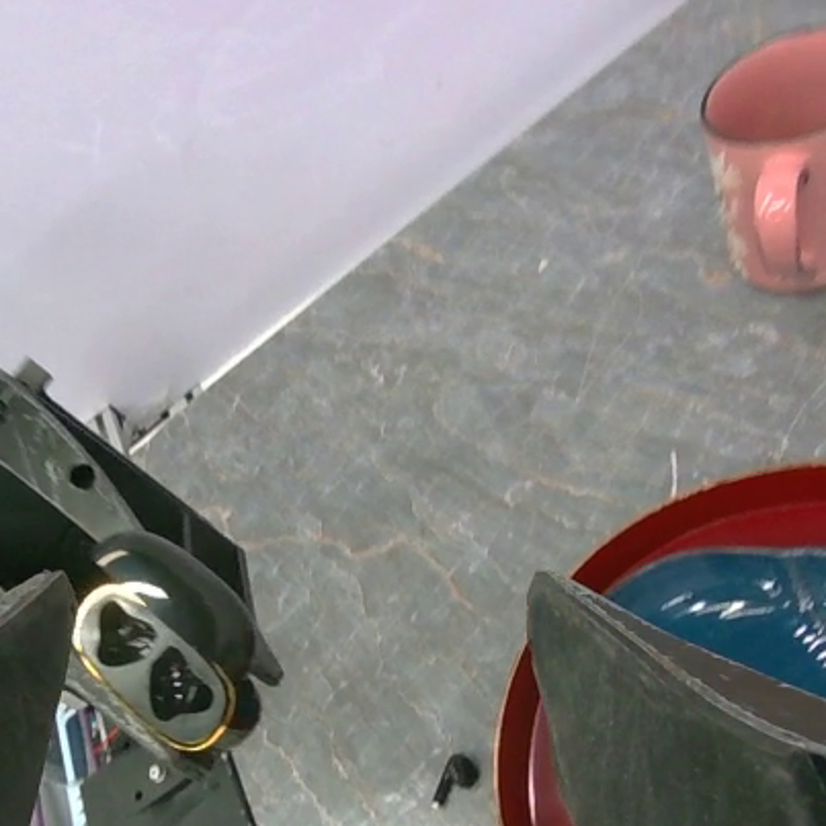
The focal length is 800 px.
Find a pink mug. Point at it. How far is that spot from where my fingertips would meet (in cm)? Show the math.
Where the fingertips would meet: at (299, 593), depth ~ 14.9 cm
Pink mug: at (798, 111), depth ~ 43.2 cm
Ahead = object depth - fingertip depth = 43.2 - 14.9 = 28.3 cm
Right of the fingertips ~ 26.8 cm
Down from the fingertips ~ -22.2 cm
Straight-line distance = sqrt(ahead**2 + right**2 + down**2) = sqrt(28.3**2 + 26.8**2 + (-22.2)**2) = 44.9 cm
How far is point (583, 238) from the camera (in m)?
0.597
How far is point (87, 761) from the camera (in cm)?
57.9
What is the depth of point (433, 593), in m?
0.507
